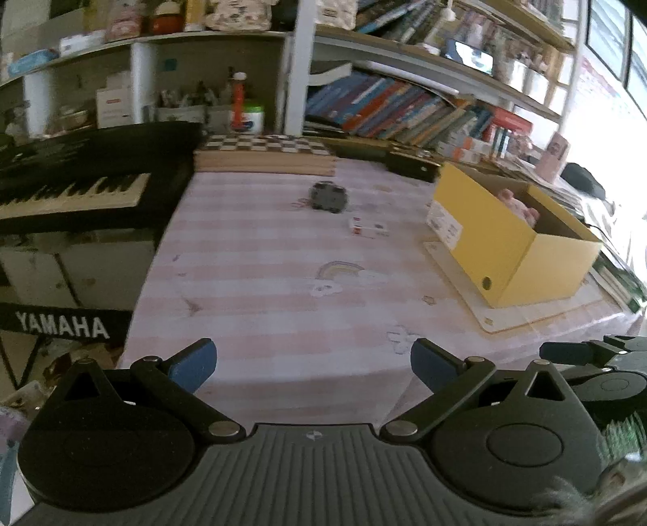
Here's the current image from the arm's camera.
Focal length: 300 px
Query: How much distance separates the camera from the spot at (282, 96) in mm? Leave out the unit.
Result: 650
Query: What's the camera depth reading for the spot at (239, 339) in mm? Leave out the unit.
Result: 260
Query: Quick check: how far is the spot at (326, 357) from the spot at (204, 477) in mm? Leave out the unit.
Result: 220
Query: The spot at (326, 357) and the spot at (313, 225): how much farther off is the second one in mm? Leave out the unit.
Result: 175
